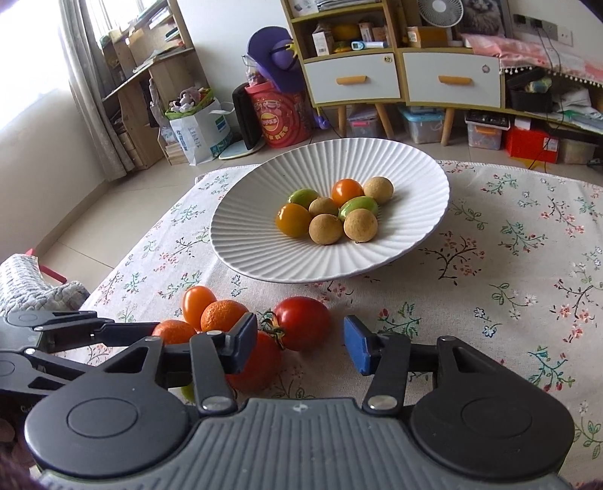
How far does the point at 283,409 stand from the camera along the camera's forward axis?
0.052m

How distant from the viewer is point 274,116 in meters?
1.189

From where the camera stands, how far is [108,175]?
5.920 feet

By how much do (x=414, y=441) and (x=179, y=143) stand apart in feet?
5.928

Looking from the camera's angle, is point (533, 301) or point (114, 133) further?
point (114, 133)

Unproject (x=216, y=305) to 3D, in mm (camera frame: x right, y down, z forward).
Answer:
(-57, 34, 185)

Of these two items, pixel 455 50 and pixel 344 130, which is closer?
pixel 455 50

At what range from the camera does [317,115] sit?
1.153 meters

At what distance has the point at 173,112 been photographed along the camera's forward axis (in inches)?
50.05

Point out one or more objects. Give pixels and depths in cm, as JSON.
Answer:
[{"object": "red tomato", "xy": [303, 322], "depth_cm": 16.2}, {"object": "white ribbed plate", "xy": [415, 166], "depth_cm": 23.5}]

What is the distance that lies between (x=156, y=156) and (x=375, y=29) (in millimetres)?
1763

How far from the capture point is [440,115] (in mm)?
891

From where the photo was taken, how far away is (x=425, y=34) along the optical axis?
0.654 m

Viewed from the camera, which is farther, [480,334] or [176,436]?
[480,334]

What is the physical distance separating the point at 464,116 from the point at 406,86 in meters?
0.290

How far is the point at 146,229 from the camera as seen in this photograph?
1.141 m

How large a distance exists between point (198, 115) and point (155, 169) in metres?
0.701

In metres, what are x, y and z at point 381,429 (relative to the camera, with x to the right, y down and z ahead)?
(0.016, 0.034, 0.046)
